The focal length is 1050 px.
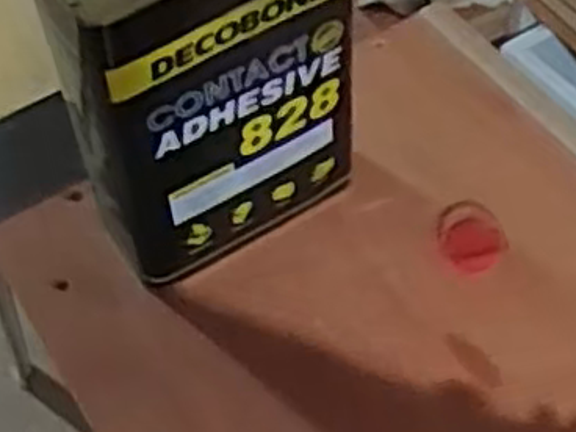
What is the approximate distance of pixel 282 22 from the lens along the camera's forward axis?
56.2cm

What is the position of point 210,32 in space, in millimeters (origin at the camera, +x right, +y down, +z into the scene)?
(-40, -95, 535)

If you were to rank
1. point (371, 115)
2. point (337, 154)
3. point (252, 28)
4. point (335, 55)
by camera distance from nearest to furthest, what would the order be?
point (252, 28) < point (335, 55) < point (337, 154) < point (371, 115)

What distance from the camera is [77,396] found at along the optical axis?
2.228ft

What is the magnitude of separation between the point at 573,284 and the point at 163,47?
31.9cm

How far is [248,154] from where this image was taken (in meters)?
0.628

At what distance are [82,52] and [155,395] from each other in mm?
246

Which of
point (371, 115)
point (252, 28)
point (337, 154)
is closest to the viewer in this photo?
point (252, 28)

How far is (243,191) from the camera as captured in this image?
0.653 m

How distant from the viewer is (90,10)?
49.3cm

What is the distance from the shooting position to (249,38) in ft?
1.828

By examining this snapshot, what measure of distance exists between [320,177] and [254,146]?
7.6 centimetres

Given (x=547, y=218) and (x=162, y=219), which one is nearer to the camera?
(x=162, y=219)

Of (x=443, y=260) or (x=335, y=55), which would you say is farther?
(x=443, y=260)

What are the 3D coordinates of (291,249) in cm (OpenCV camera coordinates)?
(0.3, 2.2, 69.9)

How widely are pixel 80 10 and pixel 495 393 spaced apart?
33.6 centimetres

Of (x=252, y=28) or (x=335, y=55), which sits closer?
(x=252, y=28)

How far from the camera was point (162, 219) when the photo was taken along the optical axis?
63.2 cm

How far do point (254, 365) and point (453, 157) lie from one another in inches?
8.44

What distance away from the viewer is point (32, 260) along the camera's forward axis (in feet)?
2.308

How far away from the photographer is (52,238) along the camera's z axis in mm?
711

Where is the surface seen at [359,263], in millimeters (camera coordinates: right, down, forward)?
(47, 31, 690)

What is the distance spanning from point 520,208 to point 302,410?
0.701 ft
